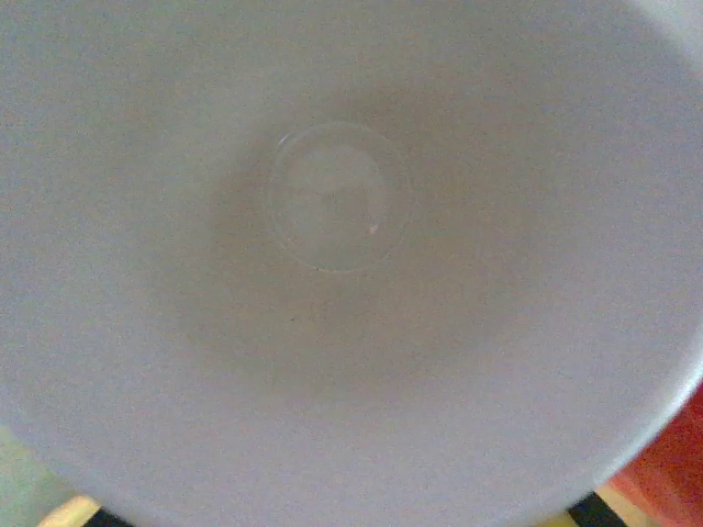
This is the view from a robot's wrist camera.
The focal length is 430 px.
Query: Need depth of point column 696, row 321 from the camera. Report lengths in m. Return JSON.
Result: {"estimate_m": 0.043}
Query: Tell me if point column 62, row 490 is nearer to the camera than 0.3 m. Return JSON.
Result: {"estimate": true}
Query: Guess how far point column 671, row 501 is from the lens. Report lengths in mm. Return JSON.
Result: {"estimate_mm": 141}
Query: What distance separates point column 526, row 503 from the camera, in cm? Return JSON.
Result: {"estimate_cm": 4.3}
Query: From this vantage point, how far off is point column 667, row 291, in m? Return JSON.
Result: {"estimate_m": 0.047}
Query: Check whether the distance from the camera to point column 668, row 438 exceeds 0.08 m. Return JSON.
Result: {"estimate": true}
